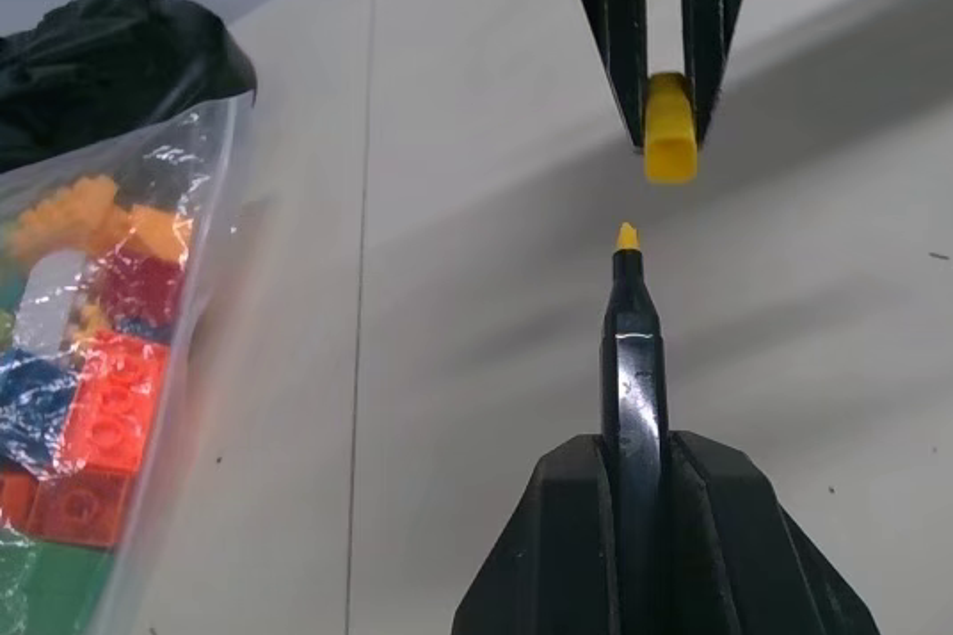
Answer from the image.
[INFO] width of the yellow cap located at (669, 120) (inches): 0.4
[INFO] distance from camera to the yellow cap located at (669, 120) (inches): 5.9
